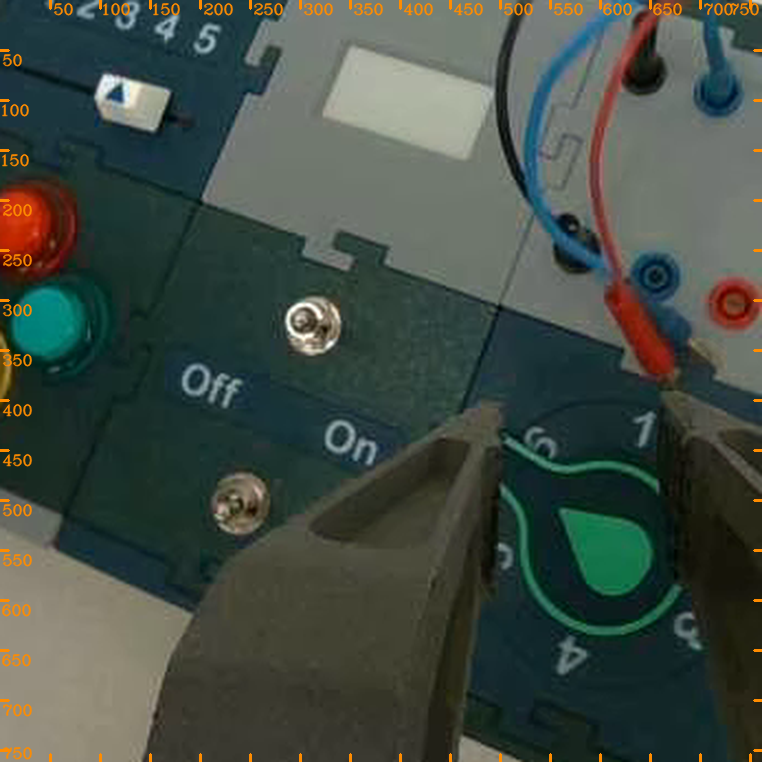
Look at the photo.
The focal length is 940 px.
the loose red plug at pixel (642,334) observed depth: 23.6 cm
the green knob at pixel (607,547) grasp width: 2.0 cm
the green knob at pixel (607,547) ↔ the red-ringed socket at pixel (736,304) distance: 7.5 cm
